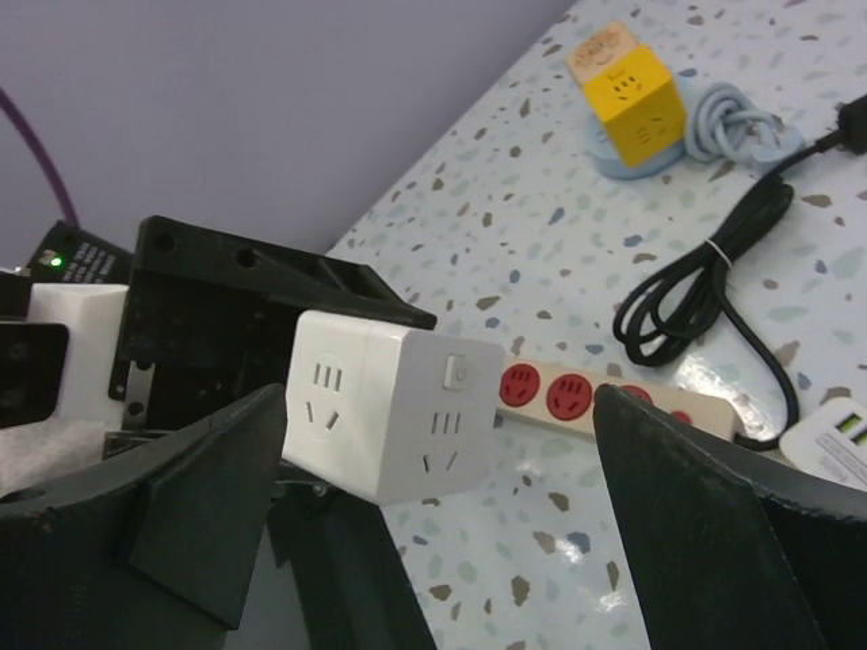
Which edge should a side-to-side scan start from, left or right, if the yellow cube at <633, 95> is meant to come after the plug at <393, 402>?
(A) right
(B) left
(B) left

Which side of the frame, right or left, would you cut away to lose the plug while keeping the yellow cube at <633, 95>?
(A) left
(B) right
(A) left

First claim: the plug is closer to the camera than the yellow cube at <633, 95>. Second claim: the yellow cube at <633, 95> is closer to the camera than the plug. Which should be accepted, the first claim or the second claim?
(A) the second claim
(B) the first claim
(B) the first claim

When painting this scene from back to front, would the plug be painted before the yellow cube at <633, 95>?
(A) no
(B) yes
(A) no

